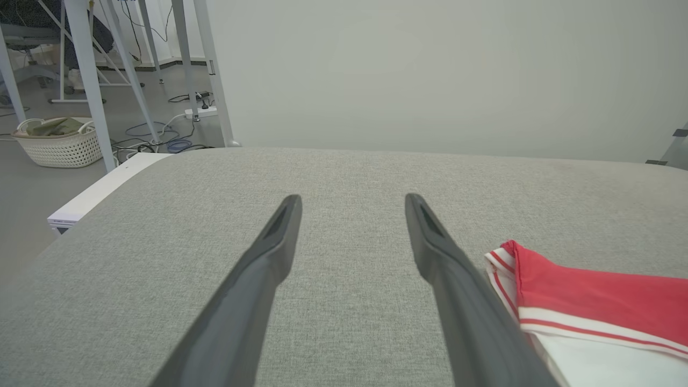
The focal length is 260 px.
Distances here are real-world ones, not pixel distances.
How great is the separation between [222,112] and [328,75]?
11.98 inches

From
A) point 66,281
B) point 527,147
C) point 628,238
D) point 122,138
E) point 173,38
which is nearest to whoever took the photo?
point 66,281

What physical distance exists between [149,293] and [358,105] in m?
0.56

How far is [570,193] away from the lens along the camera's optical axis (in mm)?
356

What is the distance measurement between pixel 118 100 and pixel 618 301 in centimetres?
253.3

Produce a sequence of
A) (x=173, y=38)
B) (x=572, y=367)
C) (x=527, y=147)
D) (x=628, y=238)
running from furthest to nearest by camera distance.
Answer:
(x=173, y=38)
(x=527, y=147)
(x=628, y=238)
(x=572, y=367)

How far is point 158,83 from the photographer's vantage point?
208.4 centimetres

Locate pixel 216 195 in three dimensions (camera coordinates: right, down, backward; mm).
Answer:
(-163, 14, -335)

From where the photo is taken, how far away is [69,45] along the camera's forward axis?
1.73 meters

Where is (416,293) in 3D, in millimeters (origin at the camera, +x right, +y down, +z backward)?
(63, 94, -224)

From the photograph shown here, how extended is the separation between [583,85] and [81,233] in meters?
0.94

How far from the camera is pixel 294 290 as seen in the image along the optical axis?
22.4 centimetres

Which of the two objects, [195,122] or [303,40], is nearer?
[303,40]

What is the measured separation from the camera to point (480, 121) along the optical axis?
644 millimetres

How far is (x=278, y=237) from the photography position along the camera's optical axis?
8.0 cm

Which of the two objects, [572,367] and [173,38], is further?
[173,38]

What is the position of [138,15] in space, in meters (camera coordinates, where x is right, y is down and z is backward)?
(-1.622, -1.343, -1.993)

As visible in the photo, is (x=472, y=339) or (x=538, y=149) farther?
(x=538, y=149)

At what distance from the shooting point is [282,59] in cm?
60.7

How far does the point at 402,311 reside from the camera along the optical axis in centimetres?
21.2

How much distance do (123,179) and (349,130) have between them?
0.64m

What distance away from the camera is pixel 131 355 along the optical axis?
180mm

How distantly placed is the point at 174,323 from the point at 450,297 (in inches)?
8.74
